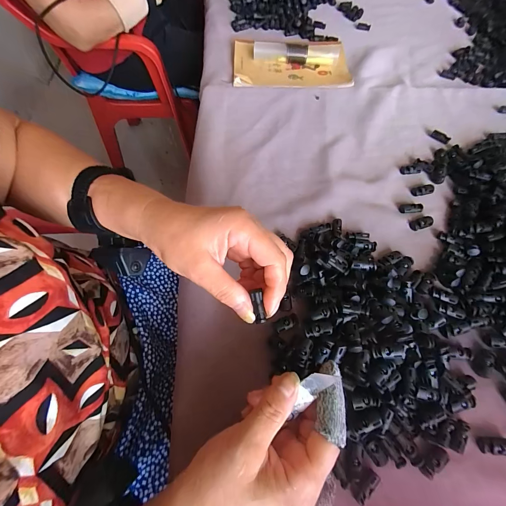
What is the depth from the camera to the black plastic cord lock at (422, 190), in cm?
36.9
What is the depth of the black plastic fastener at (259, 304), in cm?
21.1
